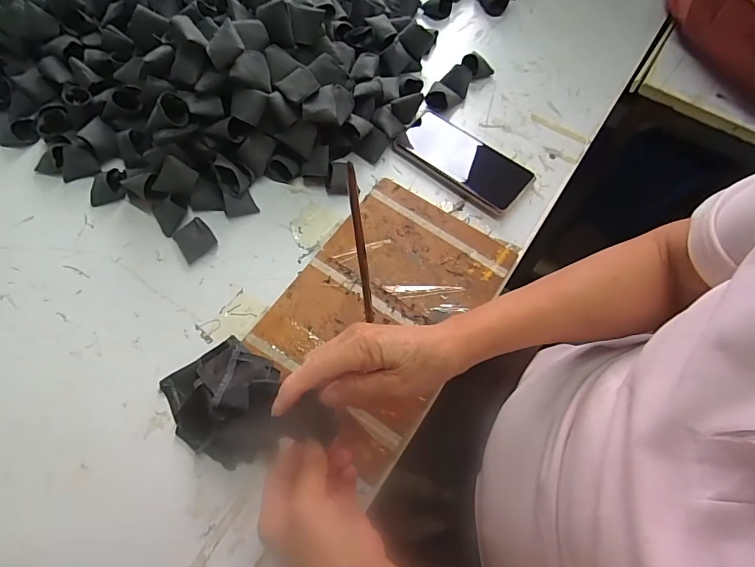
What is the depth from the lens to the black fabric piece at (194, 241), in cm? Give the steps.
Opposite edges: (180, 251), (211, 230)
Actual size parallel to the image plane ≈ 4.1 cm
Apparent size = sqrt((211 - 180)^2 + (251 - 230)^2) = 37 px
Focal length ≈ 430 px
Depth = focal length * actual size / apparent size = 430 * 4.1 / 37 = 47.6 cm
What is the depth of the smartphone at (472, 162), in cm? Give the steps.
Opposite edges: (407, 127), (519, 195)
Actual size parallel to the image plane ≈ 15.8 cm
Apparent size = sqrt((519 - 407)^2 + (195 - 127)^2) = 131 px
Depth = focal length * actual size / apparent size = 430 * 15.8 / 131 = 51.9 cm
